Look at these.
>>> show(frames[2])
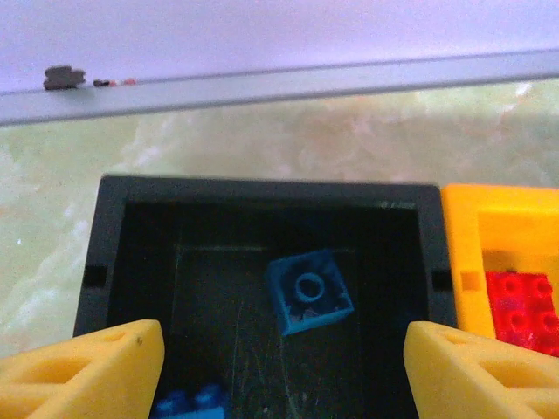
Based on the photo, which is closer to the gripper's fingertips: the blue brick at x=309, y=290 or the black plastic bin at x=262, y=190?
the black plastic bin
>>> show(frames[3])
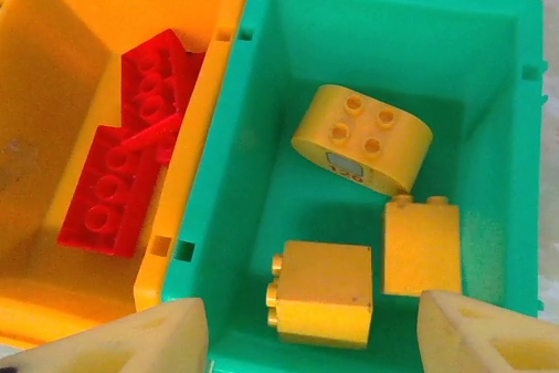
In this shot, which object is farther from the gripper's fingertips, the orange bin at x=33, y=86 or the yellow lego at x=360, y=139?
the orange bin
